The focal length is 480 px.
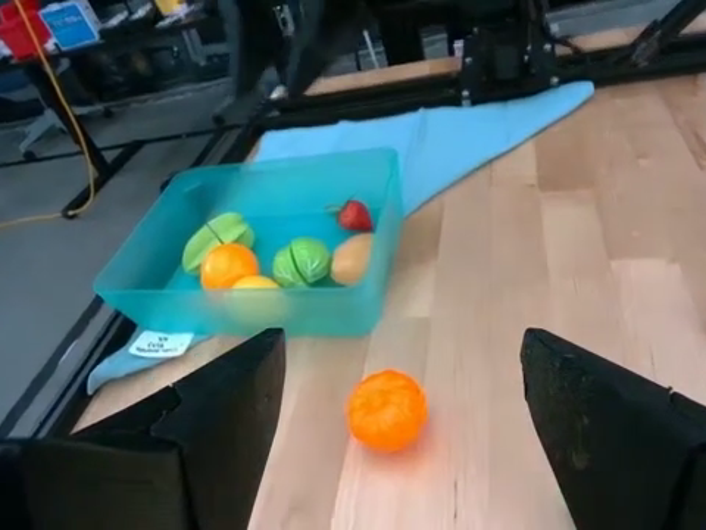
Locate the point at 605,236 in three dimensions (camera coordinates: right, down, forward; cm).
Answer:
(21.2, -2.4, 39.4)

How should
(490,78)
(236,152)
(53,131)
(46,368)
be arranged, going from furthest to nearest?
1. (53,131)
2. (46,368)
3. (236,152)
4. (490,78)

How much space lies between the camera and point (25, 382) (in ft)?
5.71

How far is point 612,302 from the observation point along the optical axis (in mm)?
345

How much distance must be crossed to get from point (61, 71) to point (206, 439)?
4256 mm

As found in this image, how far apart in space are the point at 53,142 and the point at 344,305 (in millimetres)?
4024

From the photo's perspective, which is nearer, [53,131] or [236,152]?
[236,152]

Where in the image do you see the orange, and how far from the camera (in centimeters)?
(386,408), 28.8 centimeters

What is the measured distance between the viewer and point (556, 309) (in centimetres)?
35.4

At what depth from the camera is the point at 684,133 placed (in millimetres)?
465

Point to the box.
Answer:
(169, 286)

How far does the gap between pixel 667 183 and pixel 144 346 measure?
490 millimetres

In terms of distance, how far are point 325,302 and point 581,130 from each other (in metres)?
0.36

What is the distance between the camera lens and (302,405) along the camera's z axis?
351 millimetres

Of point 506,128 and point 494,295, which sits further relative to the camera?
point 506,128

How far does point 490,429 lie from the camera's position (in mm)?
301

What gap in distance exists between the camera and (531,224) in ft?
1.40

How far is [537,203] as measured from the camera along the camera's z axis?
445 millimetres

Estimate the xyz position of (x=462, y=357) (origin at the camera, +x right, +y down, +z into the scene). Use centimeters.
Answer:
(8.0, 6.7, 34.5)
